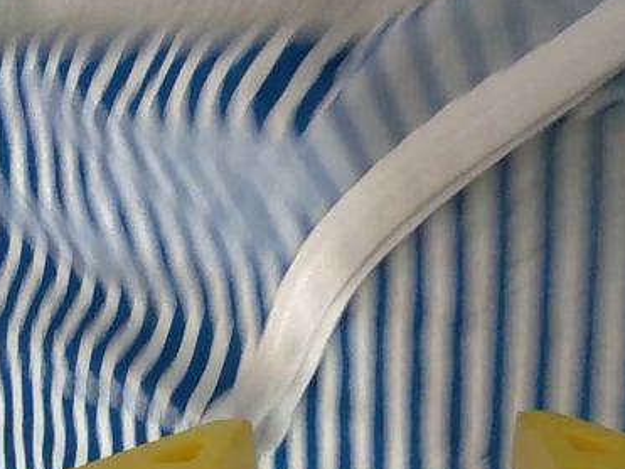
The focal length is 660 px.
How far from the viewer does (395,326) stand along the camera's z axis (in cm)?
15.9

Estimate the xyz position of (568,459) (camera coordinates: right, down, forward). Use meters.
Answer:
(0.030, 0.026, 0.074)

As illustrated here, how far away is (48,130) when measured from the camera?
0.21 m

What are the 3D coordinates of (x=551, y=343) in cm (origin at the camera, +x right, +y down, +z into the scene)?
(5.2, 2.4, 14.1)

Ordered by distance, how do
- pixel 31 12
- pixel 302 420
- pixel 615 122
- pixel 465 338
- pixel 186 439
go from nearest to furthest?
pixel 186 439
pixel 615 122
pixel 465 338
pixel 302 420
pixel 31 12

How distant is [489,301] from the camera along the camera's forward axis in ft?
0.48

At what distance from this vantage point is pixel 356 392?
16.7 centimetres

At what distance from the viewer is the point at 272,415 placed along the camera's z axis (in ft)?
0.59

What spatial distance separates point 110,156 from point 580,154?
0.429 feet

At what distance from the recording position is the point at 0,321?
0.747 ft

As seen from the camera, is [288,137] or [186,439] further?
[288,137]

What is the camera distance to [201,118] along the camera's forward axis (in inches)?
7.02

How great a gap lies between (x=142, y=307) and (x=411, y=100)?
101 millimetres

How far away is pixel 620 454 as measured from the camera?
0.244ft

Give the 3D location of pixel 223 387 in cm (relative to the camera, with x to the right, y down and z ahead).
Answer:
(-2.4, 4.2, 18.6)

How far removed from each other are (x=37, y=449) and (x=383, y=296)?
0.451 feet

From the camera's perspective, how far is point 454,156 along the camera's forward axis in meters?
0.15

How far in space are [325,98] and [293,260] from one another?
0.137 feet

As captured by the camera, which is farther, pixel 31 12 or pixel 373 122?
pixel 31 12

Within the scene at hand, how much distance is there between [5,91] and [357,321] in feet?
0.44

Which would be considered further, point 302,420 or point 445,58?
point 302,420

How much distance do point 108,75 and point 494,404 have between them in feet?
0.45

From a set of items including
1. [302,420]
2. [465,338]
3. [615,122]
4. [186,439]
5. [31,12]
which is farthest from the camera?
[31,12]
